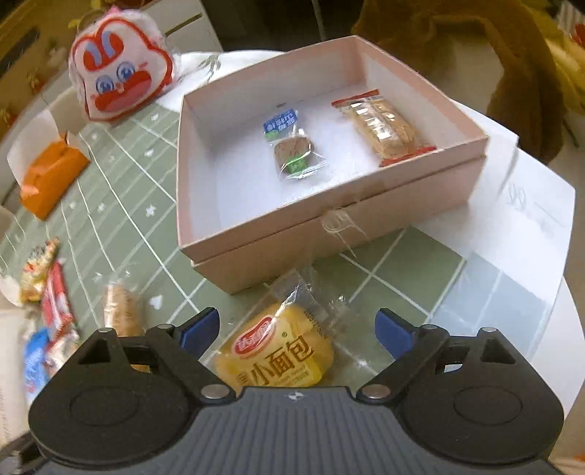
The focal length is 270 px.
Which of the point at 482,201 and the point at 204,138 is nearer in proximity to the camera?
the point at 482,201

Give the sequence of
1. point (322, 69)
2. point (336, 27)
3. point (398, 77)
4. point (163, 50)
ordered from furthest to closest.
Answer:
point (336, 27), point (163, 50), point (322, 69), point (398, 77)

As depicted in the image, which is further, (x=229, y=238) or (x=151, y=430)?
(x=229, y=238)

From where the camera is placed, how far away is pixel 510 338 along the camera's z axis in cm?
12.7

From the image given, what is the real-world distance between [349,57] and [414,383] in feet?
0.984

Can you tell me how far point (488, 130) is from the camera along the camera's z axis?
193mm

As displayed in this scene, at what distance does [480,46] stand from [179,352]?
0.588 m

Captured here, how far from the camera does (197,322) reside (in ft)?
0.357

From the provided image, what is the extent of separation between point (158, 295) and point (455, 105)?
0.266 meters

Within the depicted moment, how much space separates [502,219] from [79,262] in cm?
43.6

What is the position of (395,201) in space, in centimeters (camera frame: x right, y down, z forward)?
(5.8, -2.5, 14.7)

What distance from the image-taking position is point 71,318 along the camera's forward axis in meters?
0.222

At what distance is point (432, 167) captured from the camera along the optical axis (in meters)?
0.132

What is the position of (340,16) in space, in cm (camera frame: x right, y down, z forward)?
(35.7, -177.7, 153.5)

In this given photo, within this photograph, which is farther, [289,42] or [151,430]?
[289,42]

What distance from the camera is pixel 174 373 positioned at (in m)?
0.061

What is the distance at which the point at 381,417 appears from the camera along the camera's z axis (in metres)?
0.047

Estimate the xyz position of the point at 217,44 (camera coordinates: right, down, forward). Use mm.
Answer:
(-403, -1062, 1111)

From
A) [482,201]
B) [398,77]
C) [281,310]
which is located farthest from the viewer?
[398,77]

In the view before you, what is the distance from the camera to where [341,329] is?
161 mm

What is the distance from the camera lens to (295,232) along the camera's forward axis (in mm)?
147

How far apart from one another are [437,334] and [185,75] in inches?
21.82

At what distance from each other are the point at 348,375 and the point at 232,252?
0.098 meters
